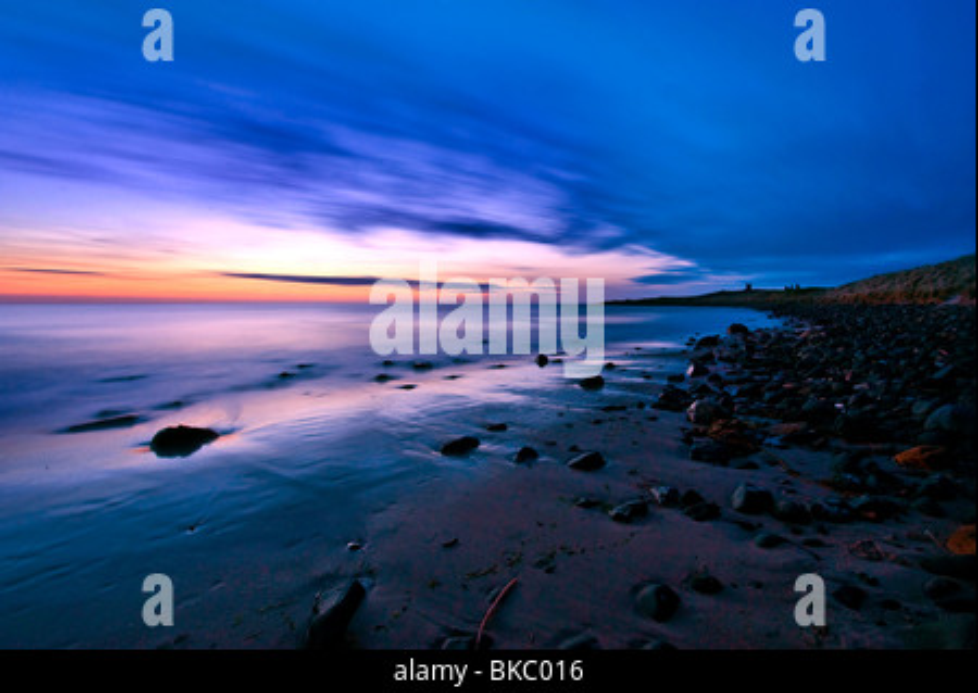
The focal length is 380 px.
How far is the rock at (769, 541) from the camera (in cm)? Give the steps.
Edge pixels: (754, 539), (787, 541)
Actual span ~ 28.6 cm
Apparent span = sqrt((787 - 754)**2 + (541 - 539)**2) = 33 px
Distance = focal length * actual span / apparent span = 380 * 28.6 / 33 = 329.3 cm
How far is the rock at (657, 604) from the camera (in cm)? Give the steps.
Edge pixels: (634, 602), (680, 602)
Actual span ~ 32.8 cm
Apparent span = 680 - 634 = 46 px
Distance = focal length * actual span / apparent span = 380 * 32.8 / 46 = 271.0 cm
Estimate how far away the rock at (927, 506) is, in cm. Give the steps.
Edge pixels: (912, 504), (946, 512)
Actual span ~ 31.7 cm
Apparent span = sqrt((946 - 912)**2 + (512 - 504)**2) = 35 px
Distance = focal length * actual span / apparent span = 380 * 31.7 / 35 = 344.2 cm
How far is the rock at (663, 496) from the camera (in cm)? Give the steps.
Edge pixels: (651, 496), (680, 496)
Actual span ~ 32.6 cm
Apparent span = 680 - 651 = 29 px
Distance = focal length * actual span / apparent span = 380 * 32.6 / 29 = 427.2 cm
